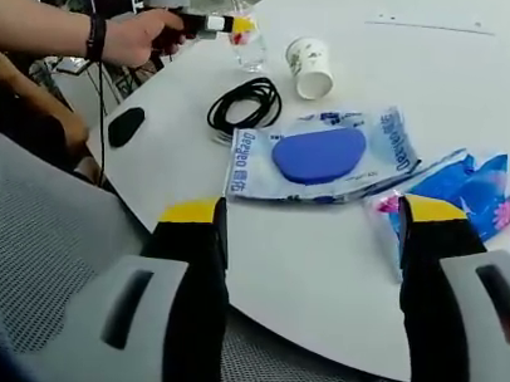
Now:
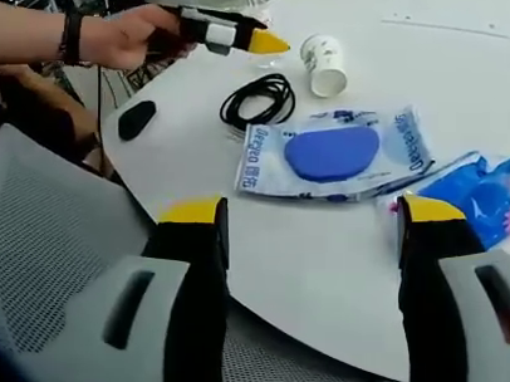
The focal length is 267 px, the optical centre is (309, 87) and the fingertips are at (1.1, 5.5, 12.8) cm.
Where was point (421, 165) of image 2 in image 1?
[408, 165]
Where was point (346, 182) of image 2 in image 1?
[333, 184]
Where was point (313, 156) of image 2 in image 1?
[300, 158]
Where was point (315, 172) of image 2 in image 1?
[303, 175]
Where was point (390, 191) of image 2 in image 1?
[377, 191]
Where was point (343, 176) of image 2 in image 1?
[330, 178]
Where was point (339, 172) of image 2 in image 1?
[326, 174]
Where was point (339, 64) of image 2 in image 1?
[324, 67]
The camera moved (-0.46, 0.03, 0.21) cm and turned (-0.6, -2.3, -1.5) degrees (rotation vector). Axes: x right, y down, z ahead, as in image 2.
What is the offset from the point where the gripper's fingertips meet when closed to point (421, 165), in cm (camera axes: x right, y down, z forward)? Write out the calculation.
In image 1: (408, 165)
Lens distortion: too large to triangulate
Depth by eye ≈ 23.9 cm
Right of the camera ≈ 11.1 cm
Down from the camera ≈ 7.8 cm
Offset = (right, down, depth) − fingertips = (11.1, 7.8, 23.9) − (1.1, 5.5, 12.8) = (10.0, 2.3, 11.1) cm
Between the fingers? no
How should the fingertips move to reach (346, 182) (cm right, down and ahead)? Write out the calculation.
In image 1: (333, 184)
Lens distortion: small
Corrected for the turn = (333, 184) rotated by (0.6, 2.3, 1.5) degrees = (341, 182)
Disparity in x = 341 − 346 = -5 px, too small to triangulate
Depth by eye ≈ 25.6 cm
Right of the camera ≈ 3.7 cm
Down from the camera ≈ 9.7 cm
Offset = (right, down, depth) − fingertips = (3.7, 9.7, 25.6) − (1.1, 5.5, 12.8) = (2.6, 4.2, 12.8) cm
Between the fingers? no
